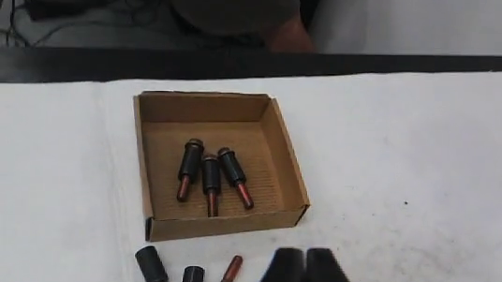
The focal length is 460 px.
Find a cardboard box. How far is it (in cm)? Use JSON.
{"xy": [244, 124], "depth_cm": 55.7}
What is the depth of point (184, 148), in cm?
50.7
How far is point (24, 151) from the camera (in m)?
0.450
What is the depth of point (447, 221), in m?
0.552
